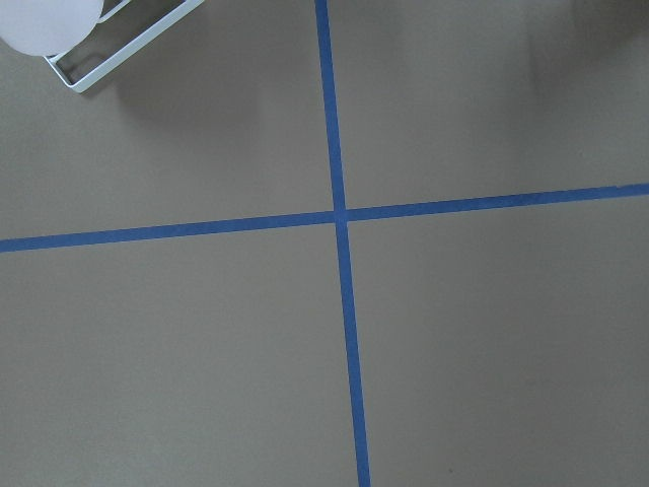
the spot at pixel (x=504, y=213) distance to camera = 39.2 cm.
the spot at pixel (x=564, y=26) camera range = 39.3 cm.
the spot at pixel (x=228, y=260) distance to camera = 38.8 cm.
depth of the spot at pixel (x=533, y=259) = 39.3 cm.
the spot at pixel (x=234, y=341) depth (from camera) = 38.8 cm.
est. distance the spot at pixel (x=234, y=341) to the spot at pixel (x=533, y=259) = 25.7 cm.
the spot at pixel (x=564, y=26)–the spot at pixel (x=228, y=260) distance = 34.1 cm.
